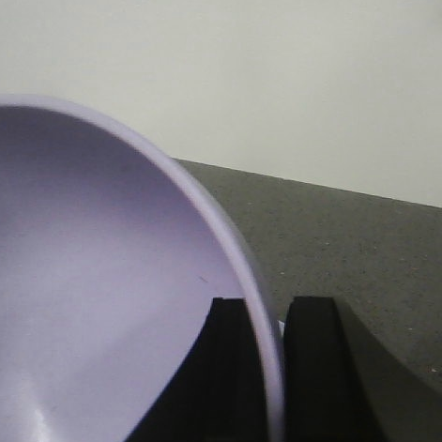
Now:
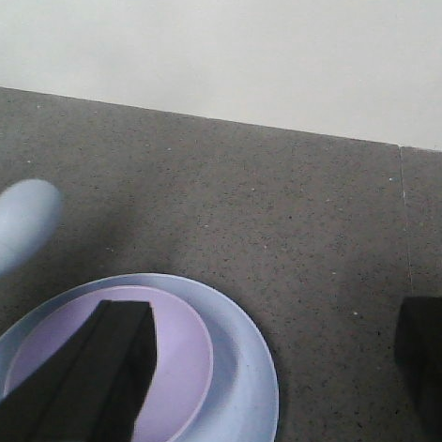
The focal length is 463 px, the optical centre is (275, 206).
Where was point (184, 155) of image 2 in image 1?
[262, 209]
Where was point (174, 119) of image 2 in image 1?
[253, 178]
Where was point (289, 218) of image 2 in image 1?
[363, 272]
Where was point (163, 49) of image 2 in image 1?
[252, 115]
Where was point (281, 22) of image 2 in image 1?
[362, 94]
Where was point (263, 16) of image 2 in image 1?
[345, 88]
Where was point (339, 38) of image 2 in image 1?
[416, 108]
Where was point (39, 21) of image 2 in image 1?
[148, 89]
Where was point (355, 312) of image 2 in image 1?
[433, 370]
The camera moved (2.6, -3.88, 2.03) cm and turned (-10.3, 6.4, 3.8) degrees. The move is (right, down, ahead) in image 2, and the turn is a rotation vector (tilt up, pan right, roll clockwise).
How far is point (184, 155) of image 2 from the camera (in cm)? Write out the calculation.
In image 1: (262, 209)
Lens distortion: small
With the camera's turn undone = (262, 209) rotated by (10.3, -6.4, -3.8) degrees = (207, 127)
Parallax in y = 127 - 155 = -28 px
Pixels from centre = 127 - 206 = -79 px
Depth = (focal length * move down - pixels from centre * move ahead) / parallax = (463 * (-3.88) - (-79) * 2.03) / (-28) = (-1796.44 - (-160.37)) / (-28) = -1636.07 / (-28) = 58.4 cm
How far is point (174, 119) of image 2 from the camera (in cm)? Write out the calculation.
In image 1: (253, 178)
Lens distortion: small
With the camera's turn undone = (253, 178) rotated by (10.3, -6.4, -3.8) degrees = (194, 95)
Parallax in y = 95 - 119 = -24 px
Pixels from centre = 95 - 206 = -111 px
Depth = (focal length * move down - pixels from centre * move ahead) / parallax = (463 * (-3.88) - (-111) * 2.03) / (-24) = (-1796.44 - (-225.33)) / (-24) = -1571.11 / (-24) = 65.5 cm
